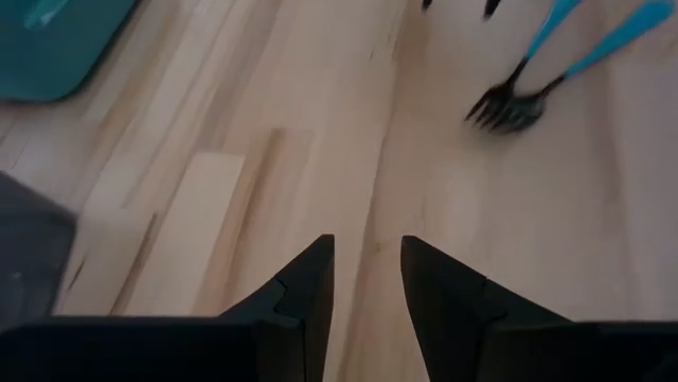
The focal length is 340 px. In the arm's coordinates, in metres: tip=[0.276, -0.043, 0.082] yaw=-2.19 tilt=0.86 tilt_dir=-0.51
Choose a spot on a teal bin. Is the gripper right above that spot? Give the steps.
Teal bin: pixel (57, 32)
Spot straight below the gripper: (381, 307)
Gap right in the image ≈ -0.236 m
Gap up in the image ≈ 0.198 m
Image right, in the arm's axes = (cos(yaw), sin(yaw)) = (cos(-2.19), sin(-2.19)) = (-0.580, -0.814)
Image up, in the arm's axes = (-sin(yaw), cos(yaw)) = (0.814, -0.580)
Move = gap right × image right + gap up × image up = -0.236 × (-0.580, -0.814) + 0.198 × (0.814, -0.580) = (0.298, 0.077) m
New position = tip + move = (0.276, -0.043) + (0.298, 0.077) = (0.574, 0.034) m
Distance to move = √(0.298² + 0.077²) = 0.308 m
Lined up (within 0.02 m)? 0.308 ≥ 0.02, so no
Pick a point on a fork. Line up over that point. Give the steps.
Fork: pixel (512, 111)
Spot straight below the gripper: (381, 307)
Gap right in the image ≈ 0.090 m
Gap up in the image ≈ 0.115 m
Image right, in the arm's axes = (cos(yaw), sin(yaw)) = (cos(-2.19), sin(-2.19)) = (-0.580, -0.814)
Image up, in the arm's axes = (-sin(yaw), cos(yaw)) = (0.814, -0.580)
Move = gap right × image right + gap up × image up = 0.090 × (-0.580, -0.814) + 0.115 × (0.814, -0.580) = (0.041, -0.140) m
New position = tip + move = (0.276, -0.043) + (0.041, -0.140) = (0.317, -0.183) m
Distance to move = √(0.041² + (-0.140)²) = 0.146 m
Lined up already (within 0.02 m)? 0.146 ≥ 0.02, so no
